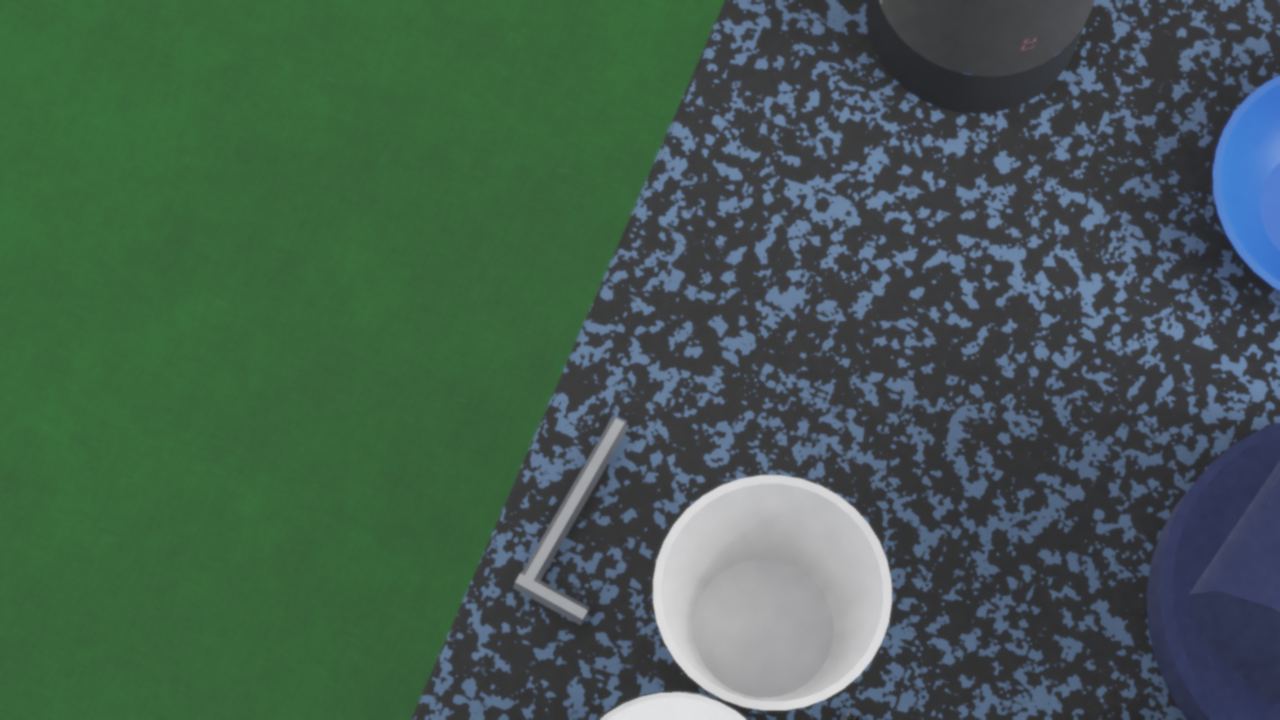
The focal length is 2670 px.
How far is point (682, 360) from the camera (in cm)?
105.5
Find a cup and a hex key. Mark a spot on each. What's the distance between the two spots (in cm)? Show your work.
Cup: pixel (772, 592), depth: about 102.5 cm
Hex key: pixel (564, 524), depth: about 103.0 cm
Offset across the image: about 8.4 cm
Depth offset = 103.0 - 102.5 = 0.5 cm
Distance = sqrt(offset across the image^2 + depth offset^2) = sqrt(8.4^2 + 0.5^2) = 8.4 cm
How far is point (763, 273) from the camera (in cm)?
106.5
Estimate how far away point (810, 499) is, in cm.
96.9
